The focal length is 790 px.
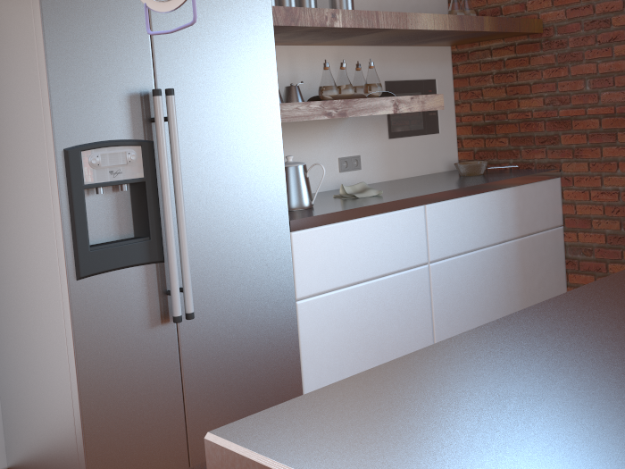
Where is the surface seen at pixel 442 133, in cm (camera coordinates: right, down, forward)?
(80, -62, 478)

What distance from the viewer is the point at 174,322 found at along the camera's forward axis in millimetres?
2710

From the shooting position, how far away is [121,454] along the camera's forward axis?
8.76 feet

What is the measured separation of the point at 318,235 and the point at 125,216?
0.84m

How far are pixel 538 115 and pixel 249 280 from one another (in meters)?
2.26

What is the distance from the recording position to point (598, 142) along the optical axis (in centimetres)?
417

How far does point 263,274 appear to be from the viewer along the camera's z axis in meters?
3.01

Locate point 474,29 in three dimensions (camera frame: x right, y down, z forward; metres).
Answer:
(0.82, -1.03, 3.88)

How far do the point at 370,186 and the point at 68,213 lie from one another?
6.79 ft

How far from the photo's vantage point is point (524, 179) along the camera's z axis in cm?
413

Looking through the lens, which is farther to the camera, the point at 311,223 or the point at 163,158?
the point at 311,223

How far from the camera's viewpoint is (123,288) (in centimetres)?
263

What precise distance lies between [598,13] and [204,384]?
2803 mm

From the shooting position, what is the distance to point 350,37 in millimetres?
3733

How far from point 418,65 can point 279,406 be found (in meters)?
3.84

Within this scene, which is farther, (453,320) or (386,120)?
(386,120)

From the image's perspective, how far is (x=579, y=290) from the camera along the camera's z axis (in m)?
1.47

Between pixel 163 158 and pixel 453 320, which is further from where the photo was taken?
pixel 453 320

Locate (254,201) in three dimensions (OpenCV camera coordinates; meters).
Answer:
(-0.22, -0.13, 2.96)

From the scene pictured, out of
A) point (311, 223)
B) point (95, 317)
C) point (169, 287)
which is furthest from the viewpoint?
point (311, 223)

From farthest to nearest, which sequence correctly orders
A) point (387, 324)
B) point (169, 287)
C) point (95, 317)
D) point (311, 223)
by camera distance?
point (387, 324) → point (311, 223) → point (169, 287) → point (95, 317)

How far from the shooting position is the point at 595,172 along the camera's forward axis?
166 inches

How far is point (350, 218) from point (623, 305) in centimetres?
200
